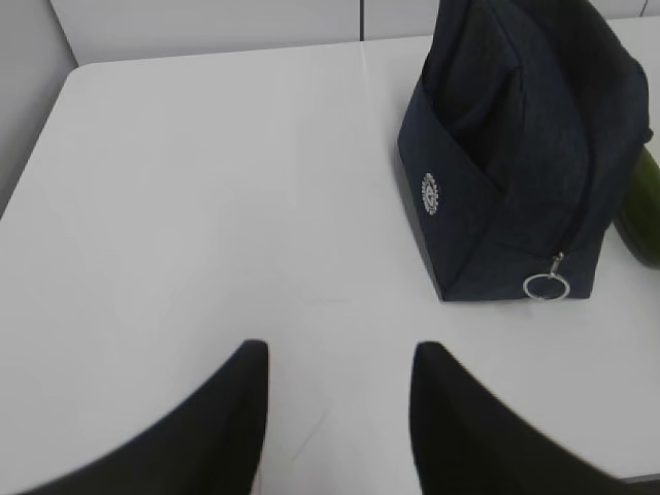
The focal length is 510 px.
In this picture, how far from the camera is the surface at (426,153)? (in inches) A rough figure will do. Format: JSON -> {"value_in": 17}
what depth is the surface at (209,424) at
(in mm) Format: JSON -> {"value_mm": 79}
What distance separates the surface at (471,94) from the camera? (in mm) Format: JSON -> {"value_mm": 359}
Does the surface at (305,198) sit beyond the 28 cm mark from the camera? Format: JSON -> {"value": true}
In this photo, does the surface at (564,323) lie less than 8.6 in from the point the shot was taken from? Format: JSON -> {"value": false}
